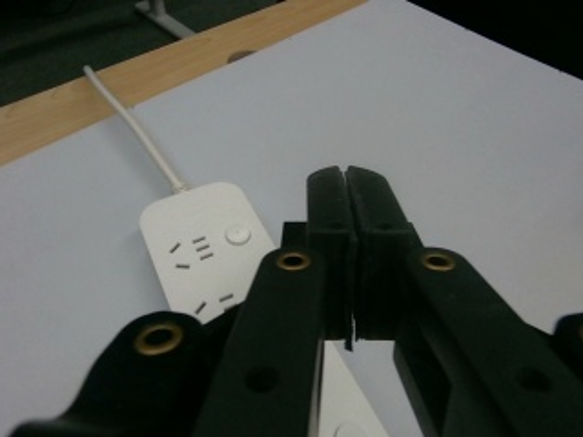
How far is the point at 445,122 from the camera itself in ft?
1.235

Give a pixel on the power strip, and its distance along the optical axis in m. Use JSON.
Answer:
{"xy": [203, 246], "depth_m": 0.238}

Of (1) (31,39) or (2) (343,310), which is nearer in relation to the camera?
(2) (343,310)

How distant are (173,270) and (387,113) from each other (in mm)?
256

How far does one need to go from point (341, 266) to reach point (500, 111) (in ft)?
1.274

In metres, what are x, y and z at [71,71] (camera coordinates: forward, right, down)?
(1.639, -0.881, -0.591)

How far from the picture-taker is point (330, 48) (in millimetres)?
450

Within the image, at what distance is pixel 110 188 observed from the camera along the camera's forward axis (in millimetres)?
304

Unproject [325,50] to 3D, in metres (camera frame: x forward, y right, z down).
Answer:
(0.447, 0.039, -0.192)

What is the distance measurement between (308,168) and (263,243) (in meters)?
0.107

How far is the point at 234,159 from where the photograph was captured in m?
0.330

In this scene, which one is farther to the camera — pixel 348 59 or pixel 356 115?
pixel 348 59

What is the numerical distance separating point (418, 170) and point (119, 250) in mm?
241

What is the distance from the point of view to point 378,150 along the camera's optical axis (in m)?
0.347

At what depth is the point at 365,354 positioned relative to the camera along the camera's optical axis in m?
0.235

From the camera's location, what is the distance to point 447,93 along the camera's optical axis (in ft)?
1.336

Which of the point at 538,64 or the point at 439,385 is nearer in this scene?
the point at 439,385

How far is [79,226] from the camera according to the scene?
0.281 meters

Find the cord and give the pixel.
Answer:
[152, 148]
